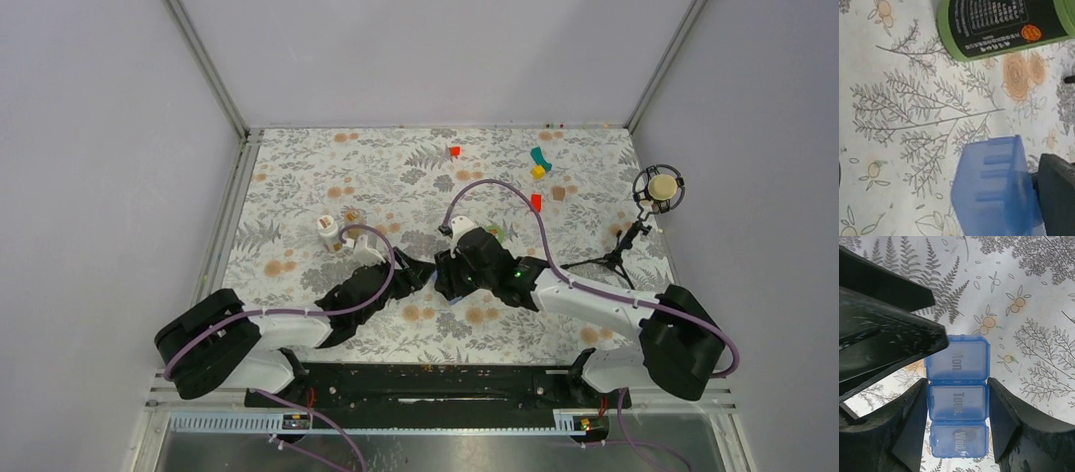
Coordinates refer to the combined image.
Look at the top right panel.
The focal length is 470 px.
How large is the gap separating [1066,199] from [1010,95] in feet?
0.866

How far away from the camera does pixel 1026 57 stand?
1.345 feet

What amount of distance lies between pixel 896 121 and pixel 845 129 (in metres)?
0.039

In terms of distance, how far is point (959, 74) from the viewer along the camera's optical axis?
32.4 centimetres

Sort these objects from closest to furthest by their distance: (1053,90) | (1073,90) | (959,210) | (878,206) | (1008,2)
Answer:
1. (959,210)
2. (878,206)
3. (1008,2)
4. (1053,90)
5. (1073,90)

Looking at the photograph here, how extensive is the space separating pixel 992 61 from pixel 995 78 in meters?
0.014

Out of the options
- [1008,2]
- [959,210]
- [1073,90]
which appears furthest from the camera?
[1073,90]

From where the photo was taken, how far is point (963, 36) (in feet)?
0.981

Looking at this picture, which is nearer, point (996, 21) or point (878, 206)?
point (878, 206)

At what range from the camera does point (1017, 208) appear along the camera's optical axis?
15.9cm

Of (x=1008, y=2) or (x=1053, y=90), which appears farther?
(x=1053, y=90)

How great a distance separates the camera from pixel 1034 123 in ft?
1.331

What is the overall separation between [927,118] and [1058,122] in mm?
195

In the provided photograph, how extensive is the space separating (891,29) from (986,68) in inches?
4.05

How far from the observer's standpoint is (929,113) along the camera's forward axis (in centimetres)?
29.2

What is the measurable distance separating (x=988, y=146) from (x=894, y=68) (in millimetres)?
114

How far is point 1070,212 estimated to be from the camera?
4.50 inches

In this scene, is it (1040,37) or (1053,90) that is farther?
(1053,90)

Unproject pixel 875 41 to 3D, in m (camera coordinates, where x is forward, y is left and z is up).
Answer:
(0.260, 0.046, 0.043)

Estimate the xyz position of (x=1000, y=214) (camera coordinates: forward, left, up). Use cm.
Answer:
(15.3, -1.4, -3.1)

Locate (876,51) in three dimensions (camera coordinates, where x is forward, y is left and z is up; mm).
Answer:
(260, 46, 38)

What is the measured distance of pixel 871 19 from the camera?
0.260 meters

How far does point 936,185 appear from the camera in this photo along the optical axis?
0.290 metres
